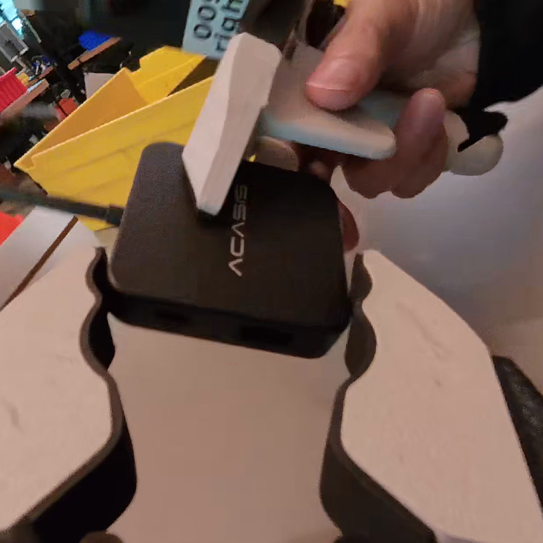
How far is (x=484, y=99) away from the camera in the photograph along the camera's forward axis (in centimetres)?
22.8

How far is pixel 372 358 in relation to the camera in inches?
3.53

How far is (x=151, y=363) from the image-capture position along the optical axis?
11.64 inches

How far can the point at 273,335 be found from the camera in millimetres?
112

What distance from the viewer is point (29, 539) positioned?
5.7cm

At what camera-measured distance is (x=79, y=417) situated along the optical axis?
0.237 ft

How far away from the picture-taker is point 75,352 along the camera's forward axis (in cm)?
8.5

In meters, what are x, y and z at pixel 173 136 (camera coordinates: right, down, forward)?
(-0.081, -0.105, 0.380)

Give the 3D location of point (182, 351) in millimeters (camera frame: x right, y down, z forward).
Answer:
(-58, 51, 291)

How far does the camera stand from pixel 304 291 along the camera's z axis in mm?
115

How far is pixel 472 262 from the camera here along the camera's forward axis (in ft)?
0.80

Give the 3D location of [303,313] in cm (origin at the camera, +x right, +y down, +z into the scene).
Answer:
(0.6, 1.0, 11.0)
